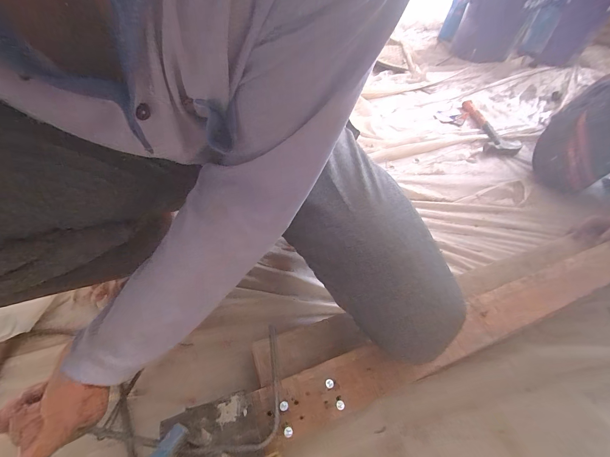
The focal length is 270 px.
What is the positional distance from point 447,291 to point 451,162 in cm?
60.4

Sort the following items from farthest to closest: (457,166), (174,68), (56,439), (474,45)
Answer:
(474,45) → (457,166) → (56,439) → (174,68)

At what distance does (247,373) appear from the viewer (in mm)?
407

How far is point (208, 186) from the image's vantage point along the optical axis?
0.262 metres

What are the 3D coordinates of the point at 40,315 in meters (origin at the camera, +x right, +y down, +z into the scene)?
(-0.401, 0.132, 0.414)

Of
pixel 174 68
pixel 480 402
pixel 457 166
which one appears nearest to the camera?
pixel 174 68

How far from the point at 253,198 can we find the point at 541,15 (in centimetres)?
153.5

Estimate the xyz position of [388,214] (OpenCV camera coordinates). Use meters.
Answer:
(0.092, -0.016, 0.298)

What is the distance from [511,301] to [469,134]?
62.3cm

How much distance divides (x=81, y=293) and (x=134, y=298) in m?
0.280

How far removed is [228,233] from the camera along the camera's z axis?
26.5 cm

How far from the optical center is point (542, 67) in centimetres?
110.8

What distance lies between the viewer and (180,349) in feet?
1.342

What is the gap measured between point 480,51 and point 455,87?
269 millimetres

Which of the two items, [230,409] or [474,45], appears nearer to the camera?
[230,409]

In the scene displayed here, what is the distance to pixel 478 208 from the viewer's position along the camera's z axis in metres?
0.652

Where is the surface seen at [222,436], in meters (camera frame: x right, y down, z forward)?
(-0.083, 0.210, 0.274)

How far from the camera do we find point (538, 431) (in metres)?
0.372

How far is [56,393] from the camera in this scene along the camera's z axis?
0.824ft

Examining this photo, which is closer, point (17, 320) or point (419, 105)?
point (17, 320)

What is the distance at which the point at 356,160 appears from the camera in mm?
330

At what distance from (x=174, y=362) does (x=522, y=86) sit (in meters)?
1.394

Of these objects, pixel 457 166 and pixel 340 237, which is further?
pixel 457 166
